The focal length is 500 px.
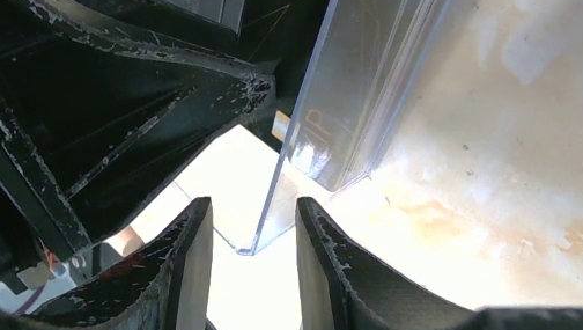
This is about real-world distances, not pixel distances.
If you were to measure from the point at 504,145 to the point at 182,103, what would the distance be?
0.315ft

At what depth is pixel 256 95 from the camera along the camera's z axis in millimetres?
163

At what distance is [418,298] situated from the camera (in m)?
0.080

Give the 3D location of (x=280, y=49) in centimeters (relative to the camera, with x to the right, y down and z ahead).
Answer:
(-0.4, -3.8, 16.3)

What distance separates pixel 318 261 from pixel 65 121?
0.072 metres

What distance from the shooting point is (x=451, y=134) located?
0.529ft

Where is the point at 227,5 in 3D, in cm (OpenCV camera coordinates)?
(-2.5, -6.2, 19.0)

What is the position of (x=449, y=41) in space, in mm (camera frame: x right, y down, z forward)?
(47, -37, 150)

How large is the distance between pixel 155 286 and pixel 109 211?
6.7cm

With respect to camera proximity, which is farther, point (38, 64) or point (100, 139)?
point (100, 139)

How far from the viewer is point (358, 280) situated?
0.288 feet

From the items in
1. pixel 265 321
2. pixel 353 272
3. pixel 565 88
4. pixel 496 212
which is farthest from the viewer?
pixel 265 321

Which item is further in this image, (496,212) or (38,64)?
(496,212)

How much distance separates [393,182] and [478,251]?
0.119 ft

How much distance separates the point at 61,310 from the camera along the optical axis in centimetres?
6.6

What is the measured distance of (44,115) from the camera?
0.117 metres

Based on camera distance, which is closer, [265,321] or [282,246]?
[282,246]

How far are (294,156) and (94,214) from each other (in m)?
0.062

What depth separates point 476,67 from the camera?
14.8 centimetres

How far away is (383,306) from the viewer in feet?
0.246

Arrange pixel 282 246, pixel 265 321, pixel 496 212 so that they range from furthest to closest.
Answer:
pixel 265 321, pixel 282 246, pixel 496 212

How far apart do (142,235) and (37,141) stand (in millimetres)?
245

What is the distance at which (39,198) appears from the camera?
0.116 meters
